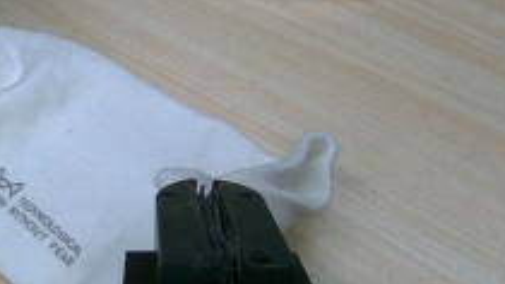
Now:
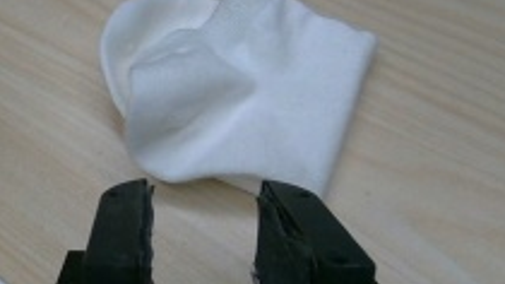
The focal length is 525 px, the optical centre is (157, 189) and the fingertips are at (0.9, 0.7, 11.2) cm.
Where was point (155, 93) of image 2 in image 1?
out of view
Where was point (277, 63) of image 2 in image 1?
out of view
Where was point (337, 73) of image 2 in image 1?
out of view
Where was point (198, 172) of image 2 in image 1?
out of view
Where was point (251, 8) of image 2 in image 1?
out of view
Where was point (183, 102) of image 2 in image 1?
out of view
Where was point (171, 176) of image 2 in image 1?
out of view
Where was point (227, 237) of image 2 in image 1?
[292, 14]
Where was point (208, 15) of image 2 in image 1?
out of view
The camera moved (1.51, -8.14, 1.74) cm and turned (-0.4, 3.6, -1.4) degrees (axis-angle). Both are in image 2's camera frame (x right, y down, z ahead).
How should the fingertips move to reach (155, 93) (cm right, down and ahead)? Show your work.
In image 1: out of view, so can't triangulate
Depth by eye ~ 17.2 cm
Right of the camera = (x - centre x) * depth / focal length = (155 - 157) * 17.2 / 525 = -0.1 cm
Down from the camera = (y - centre y) * depth / focal length = (93 - 189) * 17.2 / 525 = -3.1 cm
Offset = (right, down, depth) - fingertips = (-0.1, -3.1, 17.2) - (0.9, 0.7, 11.2) = (-1.0, -3.8, 6.0) cm
Between the fingers? no
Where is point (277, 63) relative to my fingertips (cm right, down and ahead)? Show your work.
In image 1: out of view, so can't triangulate
Depth by eye ~ 19.5 cm
Right of the camera = (x - centre x) * depth / focal length = (277 - 157) * 19.5 / 525 = 4.5 cm
Down from the camera = (y - centre y) * depth / focal length = (63 - 189) * 19.5 / 525 = -4.7 cm
Offset = (right, down, depth) - fingertips = (4.5, -4.7, 19.5) - (0.9, 0.7, 11.2) = (3.6, -5.4, 8.3) cm
Between the fingers? no
